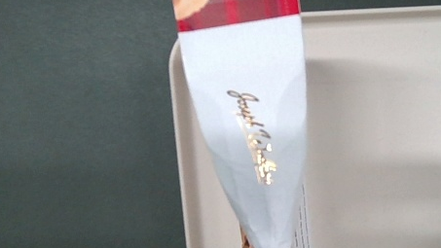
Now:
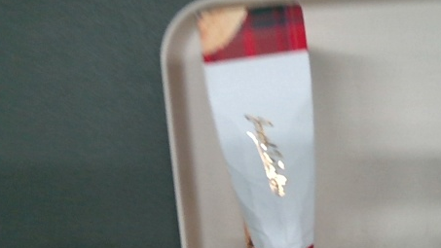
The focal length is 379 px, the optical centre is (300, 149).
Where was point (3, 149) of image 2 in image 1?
[37, 138]
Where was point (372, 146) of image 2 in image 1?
[341, 141]
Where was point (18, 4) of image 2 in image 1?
[53, 20]
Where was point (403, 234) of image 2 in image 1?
[366, 214]
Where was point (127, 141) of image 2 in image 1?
[139, 133]
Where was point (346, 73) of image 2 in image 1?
[320, 81]
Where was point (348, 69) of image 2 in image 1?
[321, 77]
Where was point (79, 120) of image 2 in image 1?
[100, 115]
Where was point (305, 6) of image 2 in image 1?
hidden
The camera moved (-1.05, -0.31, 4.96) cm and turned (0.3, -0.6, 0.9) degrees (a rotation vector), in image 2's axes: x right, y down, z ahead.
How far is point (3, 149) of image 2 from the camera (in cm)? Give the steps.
In image 1: (37, 138)
Lens distortion: small
Corrected for the turn = (37, 138) rotated by (-0.3, 0.6, -0.9) degrees = (43, 144)
Parallax in x = 43 - 3 = 40 px
Pixels from centre = 43 - 300 = -257 px
Depth = (focal length * move right - pixels from centre * move ahead) / parallax = (379 * (-1.05) - (-257) * 4.96) / 40 = (-397.95 - (-1274.72)) / 40 = 876.77 / 40 = 21.9 cm
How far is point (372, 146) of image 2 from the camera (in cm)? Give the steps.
In image 1: (341, 141)
Lens distortion: small
Corrected for the turn = (341, 141) rotated by (-0.3, 0.6, -0.9) degrees = (345, 142)
Parallax in x = 345 - 372 = -27 px
Pixels from centre = 345 - 300 = 45 px
Depth = (focal length * move right - pixels from centre * move ahead) / parallax = (379 * (-1.05) - 45 * 4.96) / (-27) = (-397.95 - 223.2) / (-27) = -621.15 / (-27) = 23.0 cm
